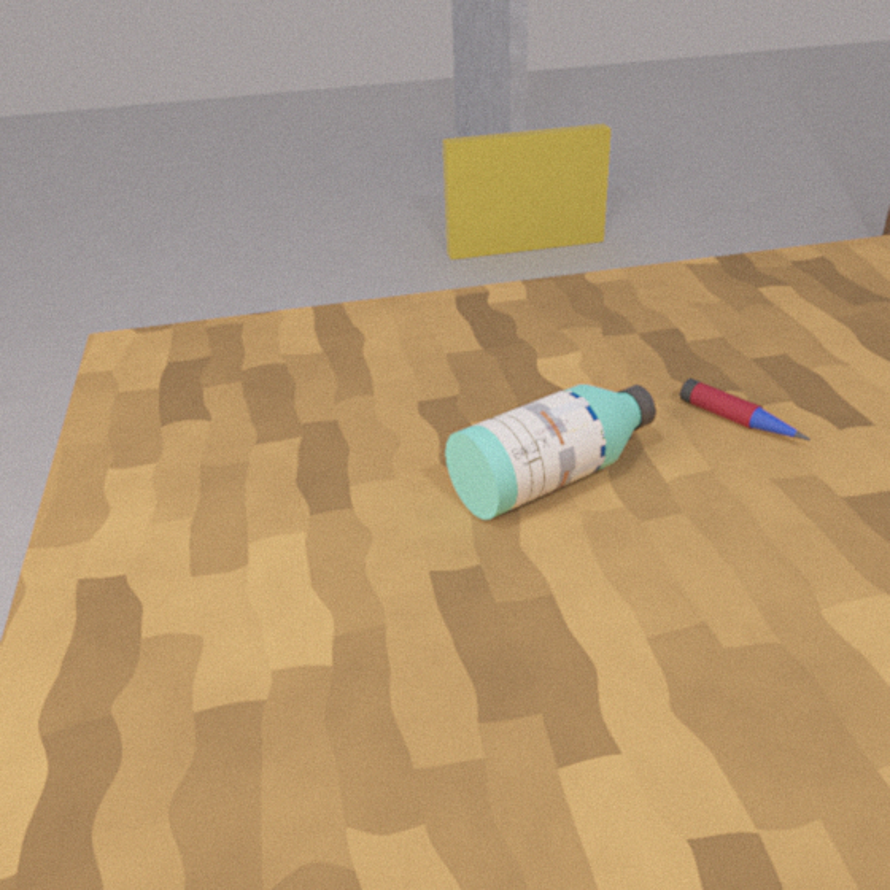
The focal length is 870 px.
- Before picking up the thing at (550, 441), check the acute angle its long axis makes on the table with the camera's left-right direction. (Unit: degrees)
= 33
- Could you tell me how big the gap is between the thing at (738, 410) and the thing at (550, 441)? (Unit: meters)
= 0.060
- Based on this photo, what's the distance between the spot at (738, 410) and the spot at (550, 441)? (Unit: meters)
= 0.171
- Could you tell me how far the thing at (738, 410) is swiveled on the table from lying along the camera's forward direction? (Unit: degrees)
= 41
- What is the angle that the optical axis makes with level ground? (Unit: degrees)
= 34
